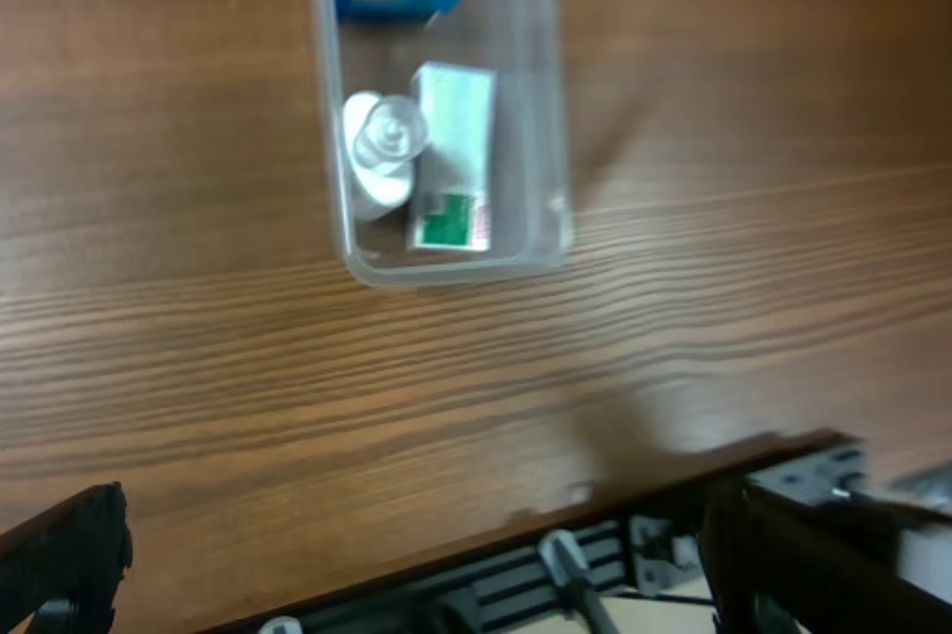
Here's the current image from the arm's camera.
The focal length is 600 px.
remaining stroke from the jaw tips to the container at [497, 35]: 40.6 centimetres
offset from gripper axis to the container: 5.6 centimetres right, 5.7 centimetres up
